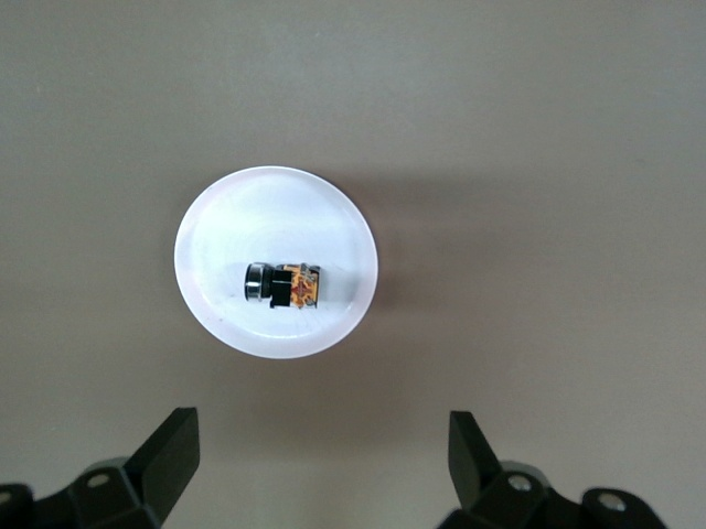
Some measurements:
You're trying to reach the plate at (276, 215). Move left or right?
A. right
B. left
B

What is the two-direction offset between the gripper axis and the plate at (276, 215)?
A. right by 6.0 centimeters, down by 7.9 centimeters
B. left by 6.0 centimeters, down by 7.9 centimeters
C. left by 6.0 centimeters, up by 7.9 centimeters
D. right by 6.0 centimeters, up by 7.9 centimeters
C

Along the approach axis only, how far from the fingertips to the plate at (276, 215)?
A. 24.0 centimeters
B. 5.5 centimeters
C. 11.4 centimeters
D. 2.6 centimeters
A

